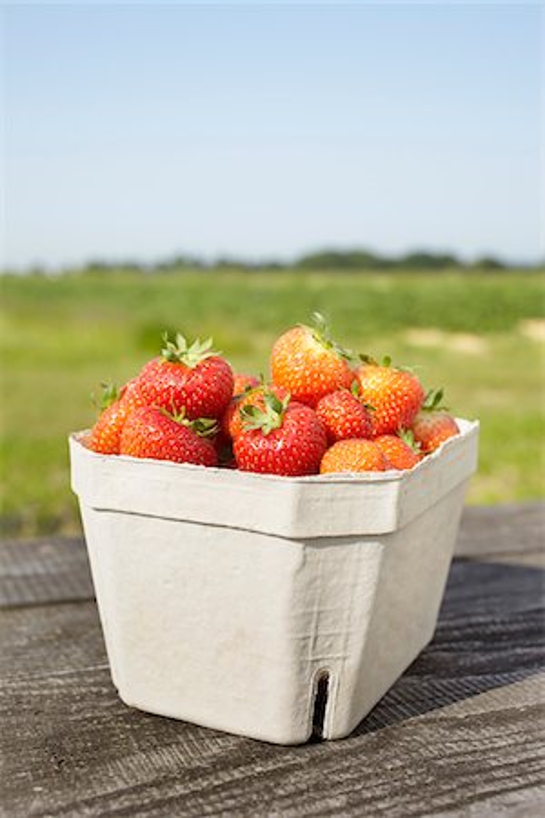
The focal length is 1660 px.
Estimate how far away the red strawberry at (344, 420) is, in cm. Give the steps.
Endpoints: (335, 391), (356, 438)
True size ≈ 1.9 cm
Size in the image = √((356 − 335)² + (438 − 391)²) = 51 px
Distance = focal length × true size ÷ size in the image = 1660 × 1.9 ÷ 51 = 61.8 cm
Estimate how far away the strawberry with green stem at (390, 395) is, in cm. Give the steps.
Endpoints: (388, 359), (388, 434)
True size ≈ 2.9 cm
Size in the image = 434 − 359 = 75 px
Distance = focal length × true size ÷ size in the image = 1660 × 2.9 ÷ 75 = 64.2 cm
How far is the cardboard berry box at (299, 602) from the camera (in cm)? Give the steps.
Endpoints: (71, 466), (477, 466)
True size ≈ 14.8 cm
Size in the image = 477 − 71 = 406 px
Distance = focal length × true size ÷ size in the image = 1660 × 14.8 ÷ 406 = 60.5 cm
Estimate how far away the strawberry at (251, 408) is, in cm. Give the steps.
Endpoints: (227, 410), (285, 410)
True size ≈ 2.2 cm
Size in the image = 285 − 227 = 58 px
Distance = focal length × true size ÷ size in the image = 1660 × 2.2 ÷ 58 = 63.0 cm
